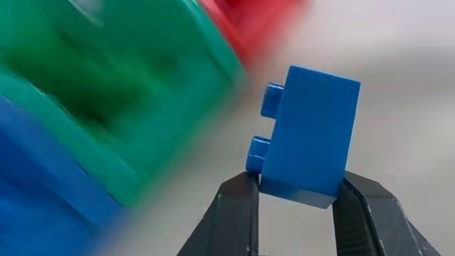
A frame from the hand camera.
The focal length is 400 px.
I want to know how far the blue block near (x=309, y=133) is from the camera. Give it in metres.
Around 0.096 metres.

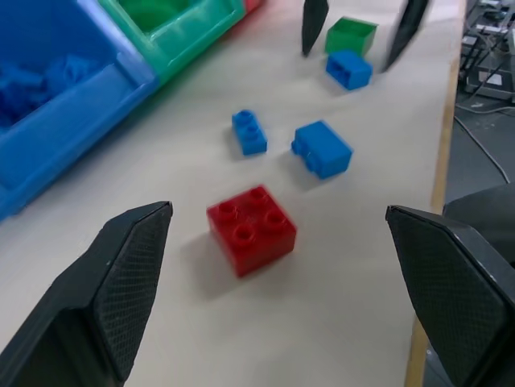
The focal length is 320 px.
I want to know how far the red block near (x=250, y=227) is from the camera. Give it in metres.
Around 0.140 metres.

